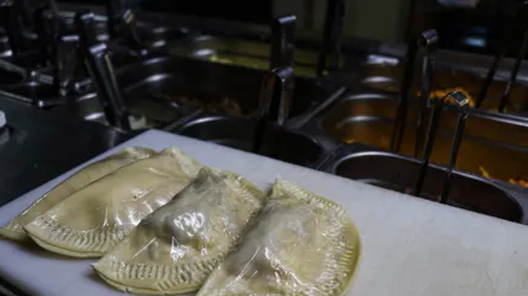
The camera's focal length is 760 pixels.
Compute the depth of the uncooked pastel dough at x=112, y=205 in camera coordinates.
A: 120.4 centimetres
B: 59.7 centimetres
B
